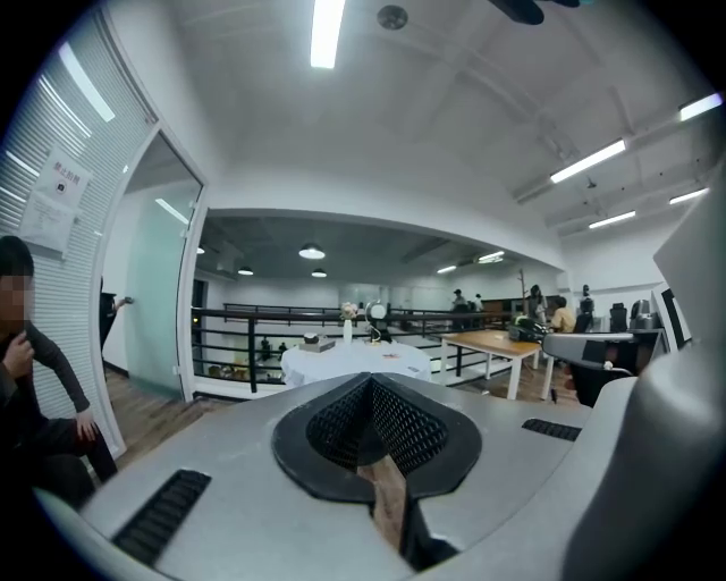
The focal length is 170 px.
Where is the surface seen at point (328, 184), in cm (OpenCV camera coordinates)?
(-49.5, -129.1, 188.9)

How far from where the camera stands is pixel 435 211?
221.7cm

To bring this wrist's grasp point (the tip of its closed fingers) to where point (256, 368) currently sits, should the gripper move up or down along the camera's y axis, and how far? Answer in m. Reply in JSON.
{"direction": "down", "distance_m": 0.805}

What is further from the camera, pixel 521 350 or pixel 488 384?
pixel 488 384

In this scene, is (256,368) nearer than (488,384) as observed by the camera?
Yes

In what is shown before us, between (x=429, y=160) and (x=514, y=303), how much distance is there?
3075 millimetres

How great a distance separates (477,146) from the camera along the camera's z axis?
2109 millimetres

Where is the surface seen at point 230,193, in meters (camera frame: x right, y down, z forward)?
(-1.652, -1.153, 1.574)

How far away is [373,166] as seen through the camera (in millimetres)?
2072

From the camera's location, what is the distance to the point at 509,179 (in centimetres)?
254.9

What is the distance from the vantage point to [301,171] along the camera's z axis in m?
1.827

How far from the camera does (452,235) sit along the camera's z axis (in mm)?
2295

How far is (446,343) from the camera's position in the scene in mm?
1855

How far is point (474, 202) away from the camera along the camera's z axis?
2481 millimetres

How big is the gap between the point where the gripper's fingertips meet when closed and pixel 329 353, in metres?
1.143

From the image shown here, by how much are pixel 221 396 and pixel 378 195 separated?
2968mm

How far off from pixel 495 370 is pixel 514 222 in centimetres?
286.2

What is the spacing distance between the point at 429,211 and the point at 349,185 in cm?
112.1

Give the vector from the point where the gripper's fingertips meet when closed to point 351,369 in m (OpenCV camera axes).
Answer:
(-0.103, 0.377, 0.763)

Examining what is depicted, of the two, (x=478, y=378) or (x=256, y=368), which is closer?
(x=256, y=368)

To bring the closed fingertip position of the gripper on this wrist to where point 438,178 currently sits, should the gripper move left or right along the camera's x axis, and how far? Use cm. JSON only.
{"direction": "right", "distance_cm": 108.6}

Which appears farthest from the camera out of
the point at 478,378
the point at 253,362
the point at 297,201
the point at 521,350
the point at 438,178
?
the point at 438,178

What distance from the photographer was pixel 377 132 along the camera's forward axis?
2075mm

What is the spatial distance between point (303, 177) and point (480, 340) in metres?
2.727

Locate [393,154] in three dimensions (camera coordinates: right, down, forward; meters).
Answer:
(0.359, -1.998, 2.154)

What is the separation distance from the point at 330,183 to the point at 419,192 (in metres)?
1.224

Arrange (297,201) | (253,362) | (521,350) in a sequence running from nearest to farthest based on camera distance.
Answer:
(521,350)
(253,362)
(297,201)
